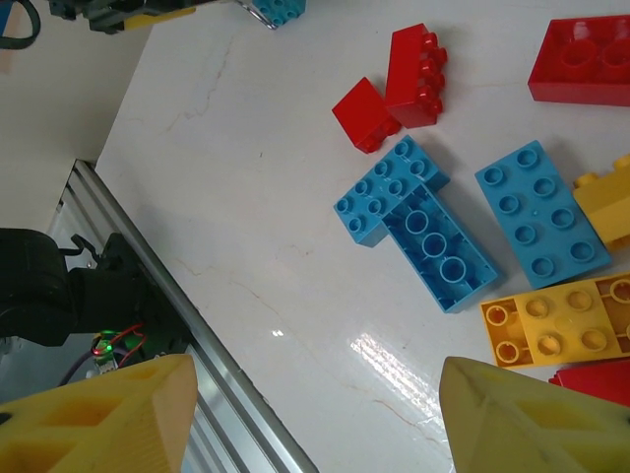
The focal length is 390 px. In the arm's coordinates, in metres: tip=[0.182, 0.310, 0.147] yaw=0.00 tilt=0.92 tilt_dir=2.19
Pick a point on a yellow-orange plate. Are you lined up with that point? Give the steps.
Yellow-orange plate: at (551, 319)
Going straight down, the gripper lands at: (476, 351)
Offset right in the image ≈ 0.038 m
Offset up in the image ≈ 0.015 m
Image right, in the arm's axes = (cos(yaw), sin(yaw)) = (cos(0.00), sin(0.00)) = (1.000, 0.000)
Image up, in the arm's axes = (-sin(yaw), cos(yaw)) = (0.000, 1.000)
Move = offset right × image right + offset up × image up = 0.038 × (1.000, 0.000) + 0.015 × (0.000, 1.000) = (0.038, 0.015) m
Goal = tip + move = (0.182, 0.310) + (0.038, 0.015) = (0.220, 0.325) m
Distance to move = √(0.038² + 0.015²) = 0.041 m
Lined up (within 0.02 m)? 0.041 ≥ 0.02, so no
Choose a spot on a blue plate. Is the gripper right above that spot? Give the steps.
Blue plate: at (536, 211)
Going straight down, the gripper lands at: (476, 351)
Offset right in the image ≈ 0.038 m
Offset up in the image ≈ 0.063 m
Image right, in the arm's axes = (cos(yaw), sin(yaw)) = (cos(0.00), sin(0.00)) = (1.000, 0.000)
Image up, in the arm's axes = (-sin(yaw), cos(yaw)) = (0.000, 1.000)
Move = offset right × image right + offset up × image up = 0.038 × (1.000, 0.000) + 0.063 × (0.000, 1.000) = (0.038, 0.063) m
Goal = tip + move = (0.182, 0.310) + (0.038, 0.063) = (0.220, 0.373) m
Distance to move = √(0.038² + 0.063²) = 0.074 m
Lined up (within 0.02 m)? 0.074 ≥ 0.02, so no
